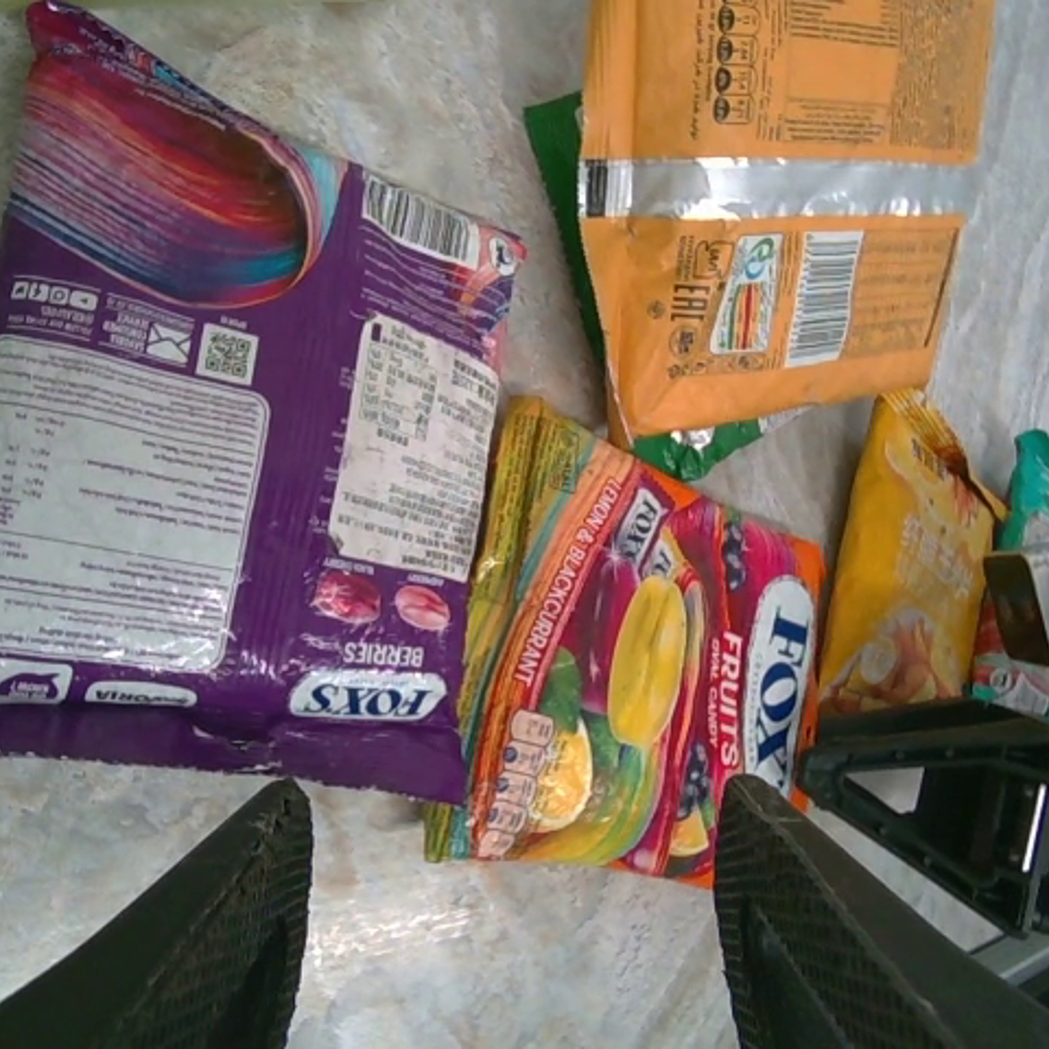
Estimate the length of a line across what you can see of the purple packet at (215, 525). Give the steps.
Physical size ≈ 14.4 cm
Endpoints: (157, 763), (308, 148)
Size in pixels = √((308 - 157)² + (763 - 148)²) = 633 px
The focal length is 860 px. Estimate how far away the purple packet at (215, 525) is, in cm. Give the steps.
Distance from the camera = focal length · physical size / size in pixels = 860 · 14.4 / 633 = 19.6 cm
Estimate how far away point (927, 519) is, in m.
0.371
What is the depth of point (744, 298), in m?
0.276
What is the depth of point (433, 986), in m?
0.241
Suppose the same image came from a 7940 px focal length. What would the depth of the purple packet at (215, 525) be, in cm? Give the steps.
Distance from the camera = focal length · physical size / size in pixels = 7940 · 14.4 / 633 = 180.6 cm
